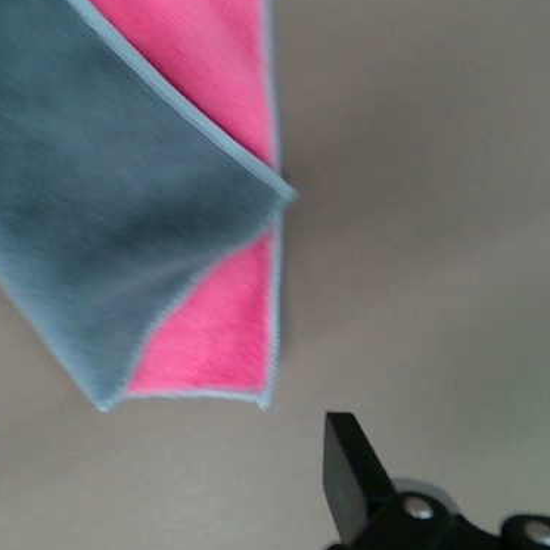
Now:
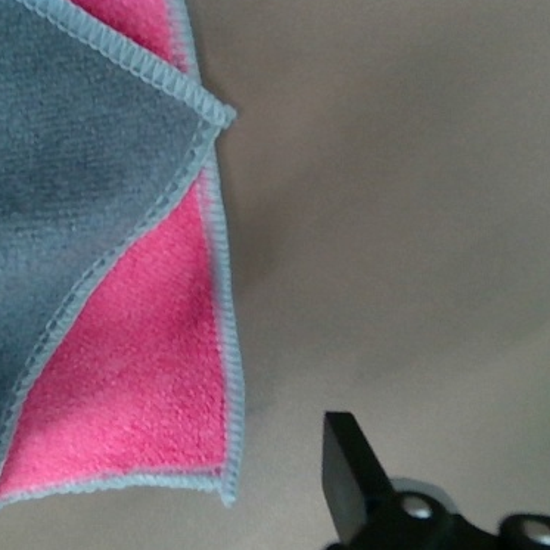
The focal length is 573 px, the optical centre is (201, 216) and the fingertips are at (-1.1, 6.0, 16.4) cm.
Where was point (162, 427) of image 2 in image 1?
[224, 363]
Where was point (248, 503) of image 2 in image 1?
[276, 408]
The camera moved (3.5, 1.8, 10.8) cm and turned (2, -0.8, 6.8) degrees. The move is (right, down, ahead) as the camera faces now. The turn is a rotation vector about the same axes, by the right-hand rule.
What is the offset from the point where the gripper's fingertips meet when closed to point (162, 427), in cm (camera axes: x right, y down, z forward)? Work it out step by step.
Match in image 1: (224, 363)
Lens distortion: small
Without the rotation = (224, 363) rotated by (-2, 0.8, -6.8) degrees = (251, 380)
Parallax in x = 251 − 162 = 89 px
Pixels from centre = 251 − 201 = 50 px
Depth = (focal length × move right − pixels from centre × move ahead) / parallax = (573 × 3.5 − 50 × 10.8) / 89 = (2005.5 − 540) / 89 = 1465.5 / 89 = 16.5 cm
Right of the camera = (x − centre x) × depth / focal length = (162 − 201) × 16.5 / 573 = -1.1 cm
Down from the camera = (y − centre y) × depth / focal length = (427 − 216) × 16.5 / 573 = 6.1 cm
From the fingertips = (right, down, depth) − fingertips = (-1.1, 6.1, 16.5) − (-1.1, 6.0, 16.4) = (0.0, 0.1, 0.1) cm
Would the fingertips close on that exact spot? yes
